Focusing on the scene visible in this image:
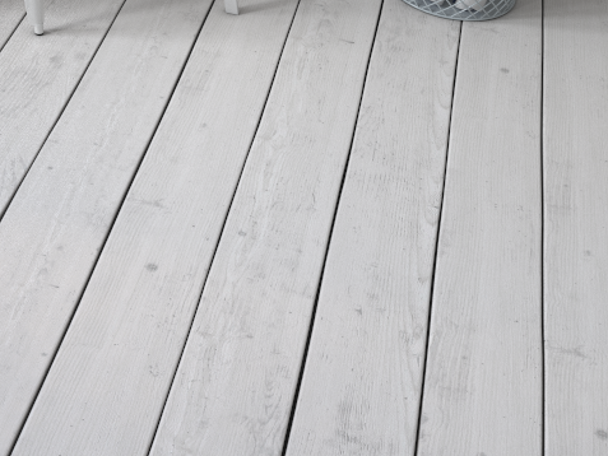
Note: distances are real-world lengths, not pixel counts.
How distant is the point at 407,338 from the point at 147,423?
43cm

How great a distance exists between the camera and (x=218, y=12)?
2.35 metres

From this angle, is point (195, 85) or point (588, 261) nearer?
point (588, 261)

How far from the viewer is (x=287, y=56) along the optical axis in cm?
225

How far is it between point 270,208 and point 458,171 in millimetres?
372

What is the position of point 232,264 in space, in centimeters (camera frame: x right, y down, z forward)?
(-11, 6, 179)

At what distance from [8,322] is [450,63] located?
112cm

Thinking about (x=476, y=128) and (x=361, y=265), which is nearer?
(x=361, y=265)

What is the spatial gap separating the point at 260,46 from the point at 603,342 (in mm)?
904

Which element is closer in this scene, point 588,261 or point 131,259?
point 131,259

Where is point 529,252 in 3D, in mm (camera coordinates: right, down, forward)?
(371, 41, 1919)

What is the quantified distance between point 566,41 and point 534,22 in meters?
0.09

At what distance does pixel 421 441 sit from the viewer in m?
1.59

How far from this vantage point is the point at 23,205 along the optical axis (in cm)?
181

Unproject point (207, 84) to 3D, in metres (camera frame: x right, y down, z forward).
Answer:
(-0.18, -0.27, 2.14)

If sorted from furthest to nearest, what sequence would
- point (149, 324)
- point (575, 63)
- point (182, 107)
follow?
point (575, 63) → point (182, 107) → point (149, 324)

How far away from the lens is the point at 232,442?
5.00 feet

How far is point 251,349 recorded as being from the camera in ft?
5.43

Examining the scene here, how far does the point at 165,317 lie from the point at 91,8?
34.5 inches

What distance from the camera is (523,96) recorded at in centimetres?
228

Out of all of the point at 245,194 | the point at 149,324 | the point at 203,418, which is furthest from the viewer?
the point at 245,194

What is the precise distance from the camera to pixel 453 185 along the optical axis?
2.02 meters

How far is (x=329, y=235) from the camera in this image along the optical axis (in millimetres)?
1912
